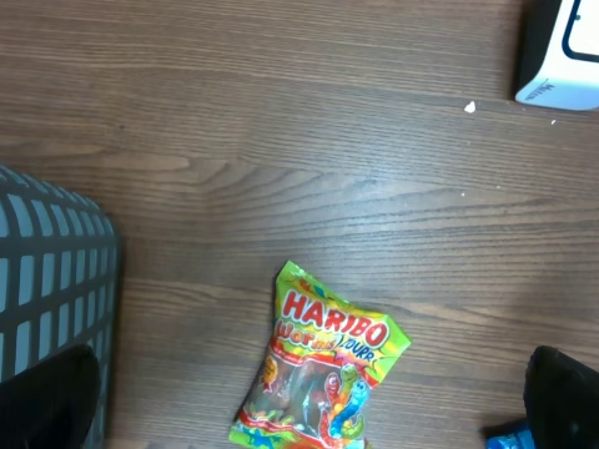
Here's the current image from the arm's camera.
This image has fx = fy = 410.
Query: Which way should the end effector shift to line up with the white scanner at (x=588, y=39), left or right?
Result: Looks like right.
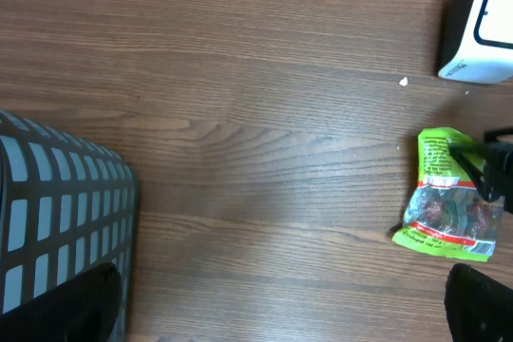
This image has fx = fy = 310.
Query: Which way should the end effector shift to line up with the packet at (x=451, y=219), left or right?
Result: Looks like right.
